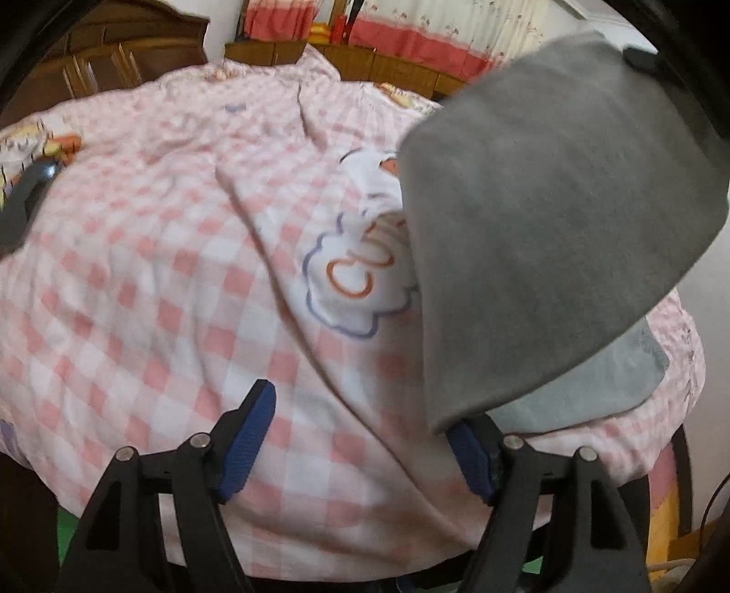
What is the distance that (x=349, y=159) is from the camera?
0.339 metres

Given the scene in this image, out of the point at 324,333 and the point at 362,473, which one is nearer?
the point at 362,473

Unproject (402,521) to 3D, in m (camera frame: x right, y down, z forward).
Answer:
(0.025, 0.105, 0.110)

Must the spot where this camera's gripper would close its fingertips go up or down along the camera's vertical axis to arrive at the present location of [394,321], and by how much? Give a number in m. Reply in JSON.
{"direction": "up", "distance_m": 0.029}

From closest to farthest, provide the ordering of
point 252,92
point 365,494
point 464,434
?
point 464,434 → point 365,494 → point 252,92

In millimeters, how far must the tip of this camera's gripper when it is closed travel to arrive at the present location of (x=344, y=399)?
10

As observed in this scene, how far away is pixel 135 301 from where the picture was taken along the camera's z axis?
0.130 meters

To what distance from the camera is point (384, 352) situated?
0.148 meters

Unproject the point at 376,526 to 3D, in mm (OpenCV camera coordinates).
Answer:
(12, 106, 108)

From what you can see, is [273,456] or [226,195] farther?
[226,195]

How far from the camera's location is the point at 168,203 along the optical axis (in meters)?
0.175

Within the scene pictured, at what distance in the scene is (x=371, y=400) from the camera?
0.134 meters

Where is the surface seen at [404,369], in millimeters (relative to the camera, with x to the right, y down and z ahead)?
(27, 31, 146)

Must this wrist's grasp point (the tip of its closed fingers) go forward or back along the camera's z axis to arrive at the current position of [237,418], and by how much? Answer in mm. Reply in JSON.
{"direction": "back", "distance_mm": 46}

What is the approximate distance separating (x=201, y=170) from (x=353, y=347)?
238 millimetres

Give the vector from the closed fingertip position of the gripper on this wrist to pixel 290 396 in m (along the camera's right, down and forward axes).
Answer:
(-0.031, 0.008, 0.003)

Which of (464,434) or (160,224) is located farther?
(160,224)

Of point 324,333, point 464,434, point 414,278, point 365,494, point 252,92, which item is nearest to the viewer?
point 464,434

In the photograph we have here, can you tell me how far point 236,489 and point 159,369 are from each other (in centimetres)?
9.6

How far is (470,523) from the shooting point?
0.114 meters

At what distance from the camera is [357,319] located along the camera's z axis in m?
0.153

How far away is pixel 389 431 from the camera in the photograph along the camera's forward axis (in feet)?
0.418

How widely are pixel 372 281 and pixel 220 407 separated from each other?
11.0 cm

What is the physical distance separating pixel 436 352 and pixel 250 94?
25.86 inches

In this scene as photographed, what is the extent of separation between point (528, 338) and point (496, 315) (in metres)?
0.015

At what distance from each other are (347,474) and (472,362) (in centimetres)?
7.8

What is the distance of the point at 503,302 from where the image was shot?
8.6cm
